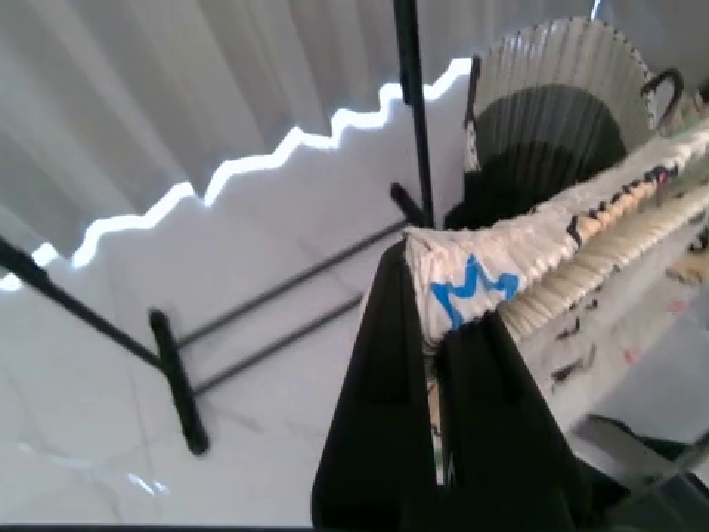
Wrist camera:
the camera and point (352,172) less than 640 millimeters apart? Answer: No.
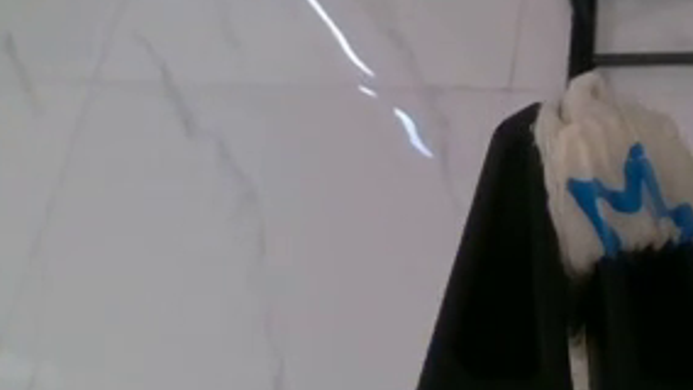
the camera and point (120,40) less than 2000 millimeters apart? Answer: Yes.
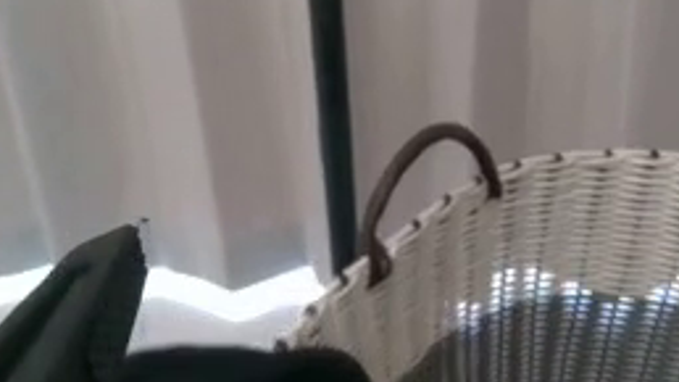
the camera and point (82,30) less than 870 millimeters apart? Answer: No.
